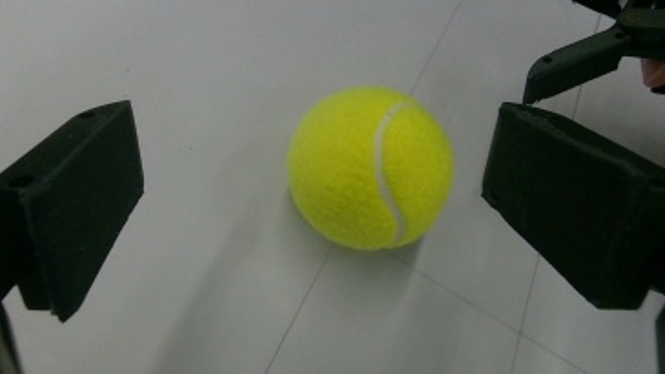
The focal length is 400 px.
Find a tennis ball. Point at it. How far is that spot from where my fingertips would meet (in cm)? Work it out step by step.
Where the fingertips would meet: at (305, 138), depth: about 10.8 cm
Tennis ball: at (368, 154), depth: about 13.5 cm
Forward = object depth - fingertip depth = 13.5 - 10.8 = 2.7 cm
Right of the fingertips: about 2.3 cm
Down from the fingertips: about 0.4 cm
Straight-line distance = sqrt(forward^2 + right^2 + down^2) = sqrt(2.7^2 + 2.3^2 + 0.4^2) = 3.6 cm
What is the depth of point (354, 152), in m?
0.136
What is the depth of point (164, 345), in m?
0.154
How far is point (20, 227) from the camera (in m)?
0.063
